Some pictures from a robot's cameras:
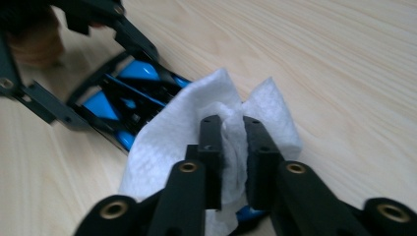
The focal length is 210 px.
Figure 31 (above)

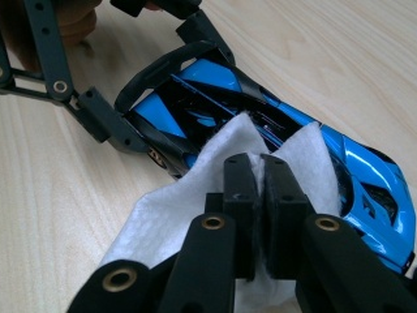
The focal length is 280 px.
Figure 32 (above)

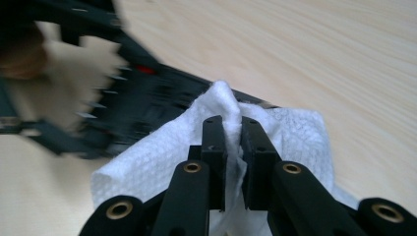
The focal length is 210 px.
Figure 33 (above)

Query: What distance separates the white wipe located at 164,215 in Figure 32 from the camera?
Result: The photo places the white wipe located at 164,215 in Figure 32 at a depth of 3.7 in.
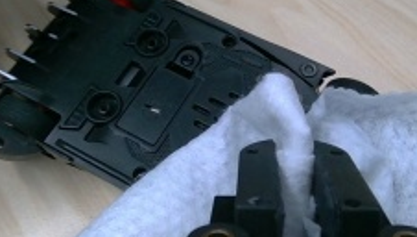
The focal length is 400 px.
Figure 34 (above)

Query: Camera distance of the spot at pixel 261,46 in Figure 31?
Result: The camera depth at the spot at pixel 261,46 in Figure 31 is 7.7 in.
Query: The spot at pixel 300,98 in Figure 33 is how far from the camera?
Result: The distance from the camera to the spot at pixel 300,98 in Figure 33 comes out to 6.8 in.
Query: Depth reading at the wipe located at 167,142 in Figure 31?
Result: Along the camera's viewing axis, the wipe located at 167,142 in Figure 31 is 3.6 in out.
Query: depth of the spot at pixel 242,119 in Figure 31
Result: Looking through the camera, the spot at pixel 242,119 in Figure 31 is about 3.8 in away.
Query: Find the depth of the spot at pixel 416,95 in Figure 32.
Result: The spot at pixel 416,95 in Figure 32 lies at roughly 6.8 in from the camera.
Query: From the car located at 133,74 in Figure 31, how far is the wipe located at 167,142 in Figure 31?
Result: The real-world distance between the car located at 133,74 in Figure 31 and the wipe located at 167,142 in Figure 31 is approximately 3.4 in.
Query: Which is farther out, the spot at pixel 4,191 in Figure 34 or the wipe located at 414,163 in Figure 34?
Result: In terms of distance to the camera, between the spot at pixel 4,191 in Figure 34 and the wipe located at 414,163 in Figure 34 the larger belongs to the spot at pixel 4,191 in Figure 34.
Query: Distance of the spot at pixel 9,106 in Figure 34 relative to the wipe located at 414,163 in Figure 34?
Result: The Euclidean distance from the wipe located at 414,163 in Figure 34 to the spot at pixel 9,106 in Figure 34 measures 4.8 in.
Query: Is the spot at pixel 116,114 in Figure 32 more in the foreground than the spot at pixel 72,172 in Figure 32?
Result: yes
